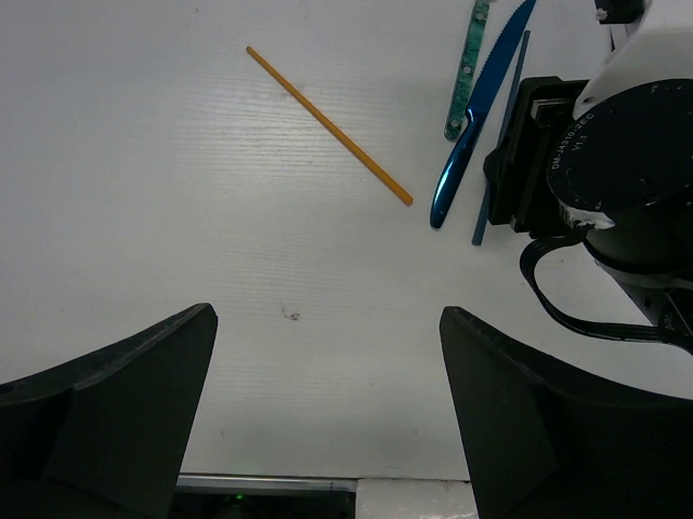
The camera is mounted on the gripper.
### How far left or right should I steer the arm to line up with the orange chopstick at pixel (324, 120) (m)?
left by 0.011 m

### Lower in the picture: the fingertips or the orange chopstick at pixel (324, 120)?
the fingertips

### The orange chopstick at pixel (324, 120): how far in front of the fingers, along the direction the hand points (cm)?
23.2 cm

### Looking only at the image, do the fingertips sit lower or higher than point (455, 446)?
higher

